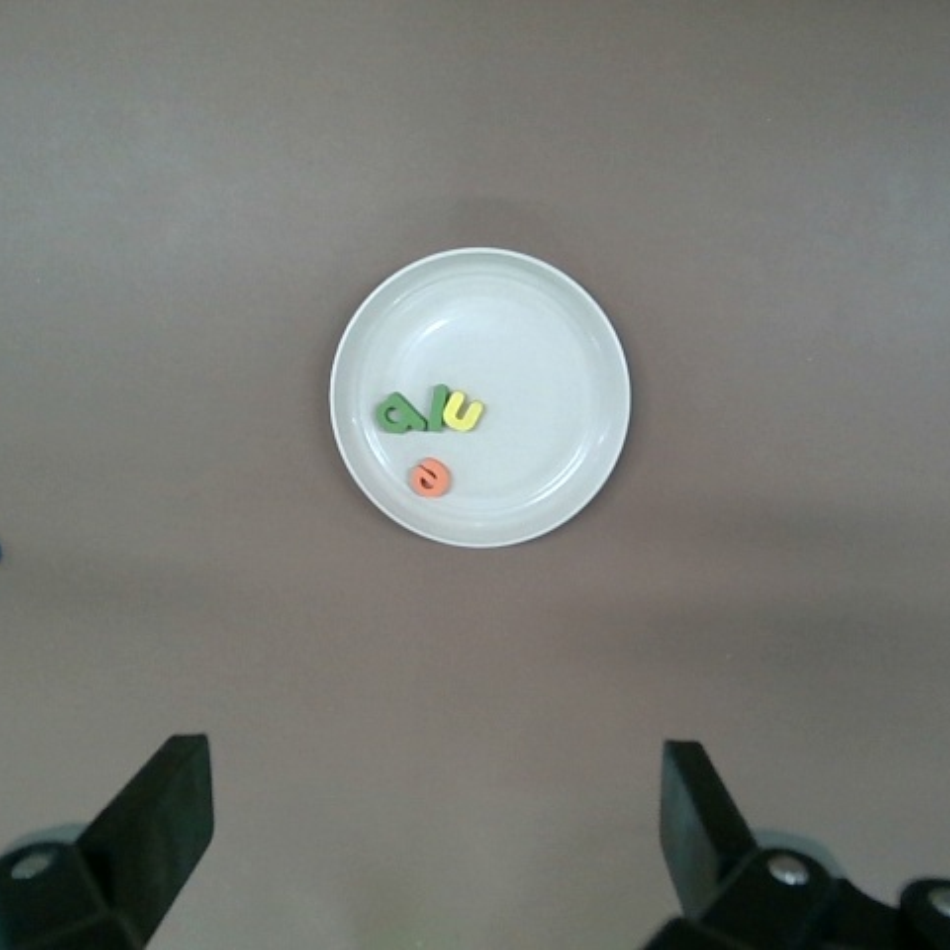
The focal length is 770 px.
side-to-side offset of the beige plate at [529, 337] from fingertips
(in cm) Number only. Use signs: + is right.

4

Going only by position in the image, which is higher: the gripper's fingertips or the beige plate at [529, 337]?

the beige plate at [529, 337]

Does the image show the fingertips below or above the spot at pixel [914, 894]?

above

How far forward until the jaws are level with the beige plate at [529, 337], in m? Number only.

0.37

